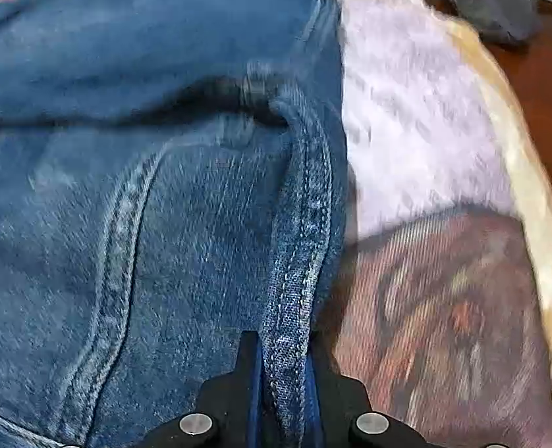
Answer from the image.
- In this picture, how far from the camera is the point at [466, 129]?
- 0.211 m.
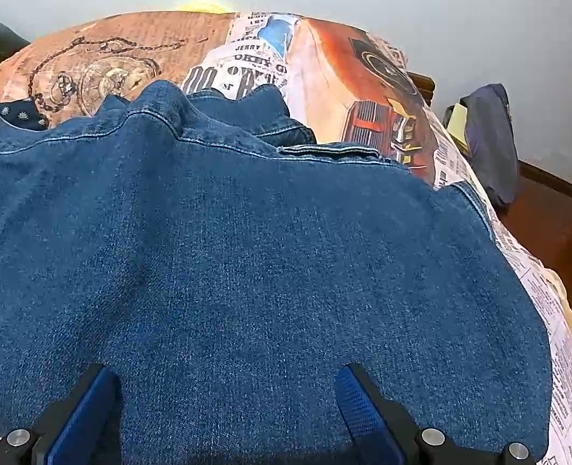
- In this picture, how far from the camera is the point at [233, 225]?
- 0.148 m.
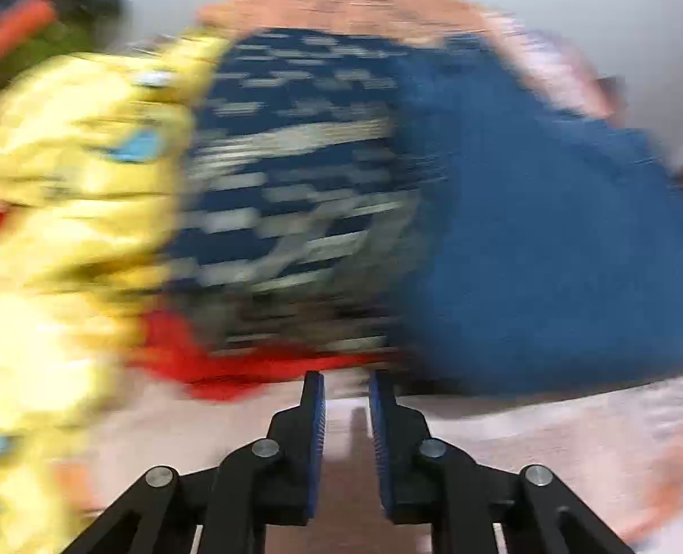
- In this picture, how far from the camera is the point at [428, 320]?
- 0.126 m.
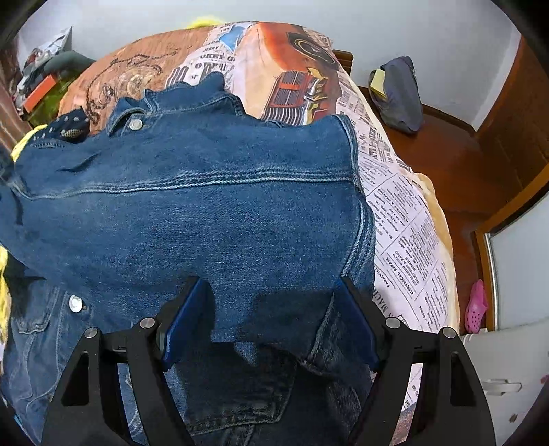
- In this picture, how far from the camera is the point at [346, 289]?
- 0.097 m.
